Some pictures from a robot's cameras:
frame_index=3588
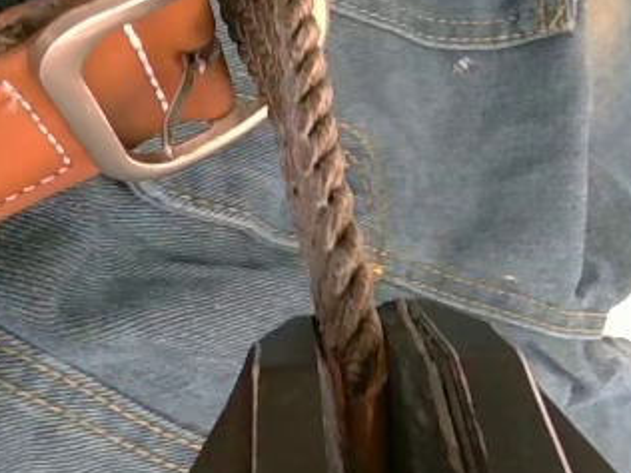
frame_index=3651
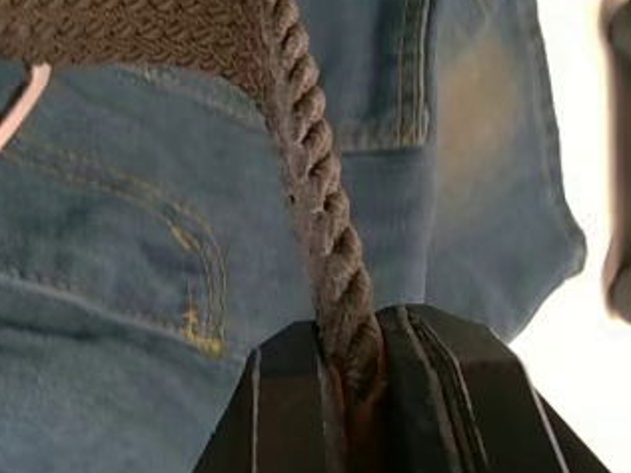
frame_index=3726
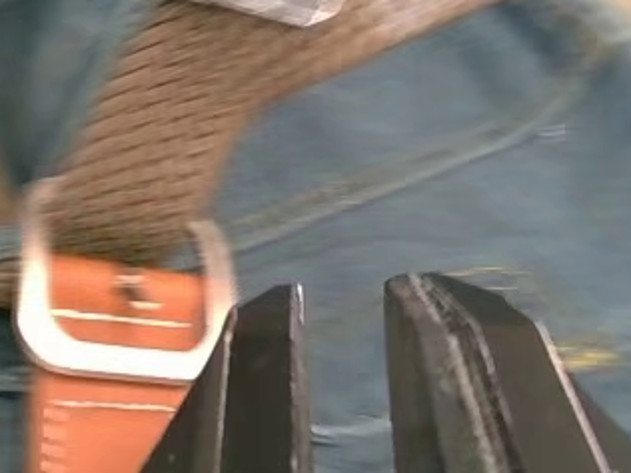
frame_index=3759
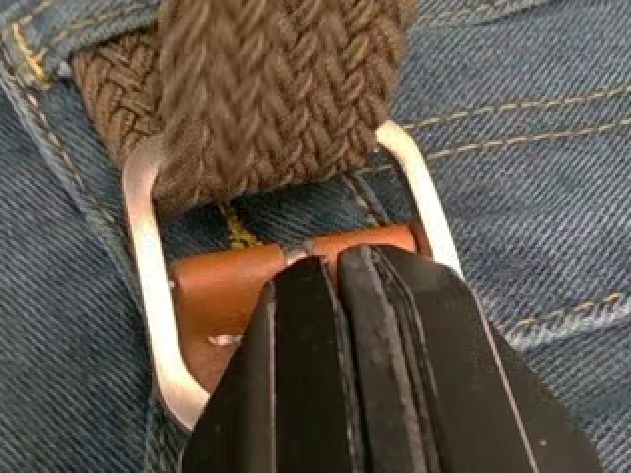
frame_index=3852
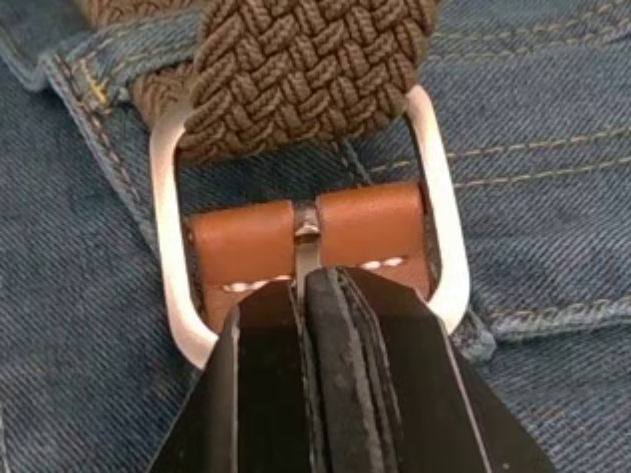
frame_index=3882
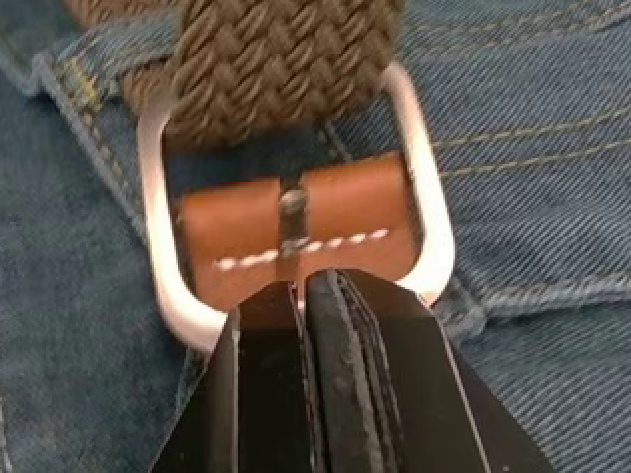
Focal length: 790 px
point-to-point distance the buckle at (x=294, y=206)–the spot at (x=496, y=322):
3.6cm
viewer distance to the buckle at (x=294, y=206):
10.9cm
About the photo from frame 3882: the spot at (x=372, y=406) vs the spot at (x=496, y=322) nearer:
The spot at (x=372, y=406)
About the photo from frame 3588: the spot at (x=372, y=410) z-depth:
7.5cm
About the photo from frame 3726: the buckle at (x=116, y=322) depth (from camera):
15.2cm
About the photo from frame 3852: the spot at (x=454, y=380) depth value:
6.9cm
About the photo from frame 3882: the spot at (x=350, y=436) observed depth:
6.2cm
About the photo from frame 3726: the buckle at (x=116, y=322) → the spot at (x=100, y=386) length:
1.3cm
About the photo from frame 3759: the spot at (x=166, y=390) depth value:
8.7cm
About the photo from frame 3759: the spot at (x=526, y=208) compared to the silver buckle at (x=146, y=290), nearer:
The silver buckle at (x=146, y=290)
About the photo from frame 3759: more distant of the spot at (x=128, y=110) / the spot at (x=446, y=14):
The spot at (x=446, y=14)
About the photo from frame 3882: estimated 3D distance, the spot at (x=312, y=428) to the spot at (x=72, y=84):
9.5cm
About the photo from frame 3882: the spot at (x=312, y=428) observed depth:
6.2cm
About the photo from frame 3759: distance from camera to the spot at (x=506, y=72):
13.2cm
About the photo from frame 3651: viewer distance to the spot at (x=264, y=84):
10.6cm
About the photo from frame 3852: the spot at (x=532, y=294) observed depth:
11.7cm
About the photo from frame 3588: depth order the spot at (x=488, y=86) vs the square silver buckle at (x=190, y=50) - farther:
The spot at (x=488, y=86)
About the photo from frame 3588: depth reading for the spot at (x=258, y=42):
10.7cm
